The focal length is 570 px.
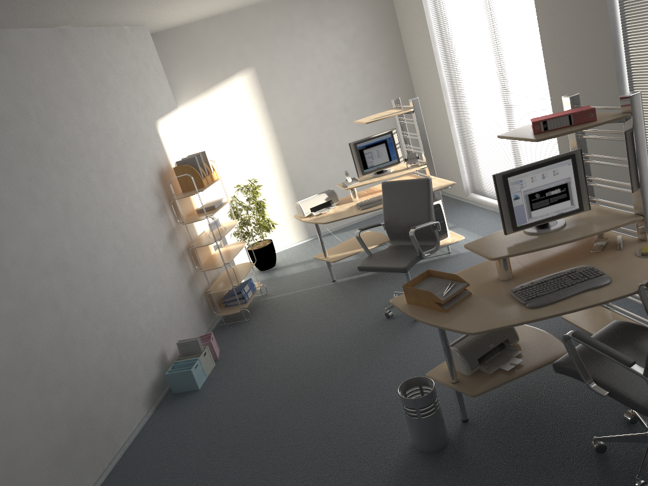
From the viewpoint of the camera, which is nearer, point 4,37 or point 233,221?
point 4,37

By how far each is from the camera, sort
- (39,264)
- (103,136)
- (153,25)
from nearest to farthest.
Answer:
(39,264) < (103,136) < (153,25)

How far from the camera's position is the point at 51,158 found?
404 centimetres

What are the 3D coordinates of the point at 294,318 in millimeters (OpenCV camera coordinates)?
(-280, 718, 5394)

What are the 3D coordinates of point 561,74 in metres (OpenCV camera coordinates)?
(1.96, -1.40, 4.67)

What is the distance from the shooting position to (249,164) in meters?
7.16

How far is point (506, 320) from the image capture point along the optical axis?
2840 mm

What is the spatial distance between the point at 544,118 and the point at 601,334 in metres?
1.21

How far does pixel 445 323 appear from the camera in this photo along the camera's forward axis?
2994 mm

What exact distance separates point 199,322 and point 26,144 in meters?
2.37

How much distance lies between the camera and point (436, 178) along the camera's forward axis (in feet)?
18.9

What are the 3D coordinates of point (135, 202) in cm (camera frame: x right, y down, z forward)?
(-164, -36, 492)

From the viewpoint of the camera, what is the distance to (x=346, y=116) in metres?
7.34

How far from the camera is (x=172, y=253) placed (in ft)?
17.5

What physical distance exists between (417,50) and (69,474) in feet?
19.2

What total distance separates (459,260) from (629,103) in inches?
108

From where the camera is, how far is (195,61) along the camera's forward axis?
6705 millimetres

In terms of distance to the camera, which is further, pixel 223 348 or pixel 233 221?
pixel 233 221

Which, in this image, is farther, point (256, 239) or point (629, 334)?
point (256, 239)

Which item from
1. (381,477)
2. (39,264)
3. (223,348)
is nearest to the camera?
(381,477)

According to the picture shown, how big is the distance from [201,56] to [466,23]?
3055 millimetres

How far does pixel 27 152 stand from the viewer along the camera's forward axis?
12.6 feet

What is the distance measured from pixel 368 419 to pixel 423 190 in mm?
1955
